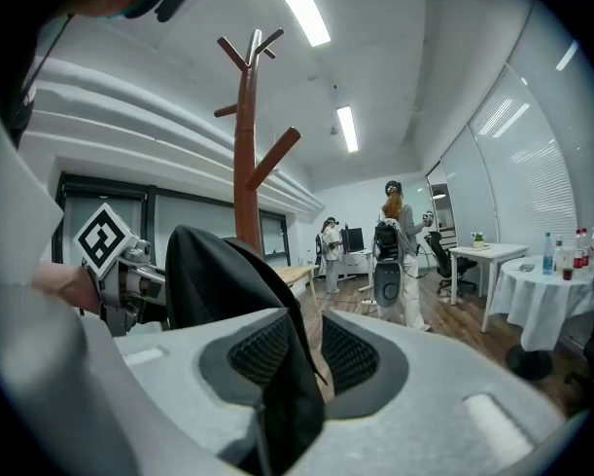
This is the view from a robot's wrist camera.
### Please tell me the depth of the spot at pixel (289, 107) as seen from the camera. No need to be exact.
83 in

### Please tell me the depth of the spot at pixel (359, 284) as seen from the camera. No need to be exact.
125 in

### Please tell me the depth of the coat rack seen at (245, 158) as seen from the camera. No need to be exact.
7 in

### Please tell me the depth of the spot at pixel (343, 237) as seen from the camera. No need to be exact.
110 in

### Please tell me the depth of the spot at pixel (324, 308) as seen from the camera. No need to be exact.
92 in

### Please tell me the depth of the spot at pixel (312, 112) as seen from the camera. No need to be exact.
90 in

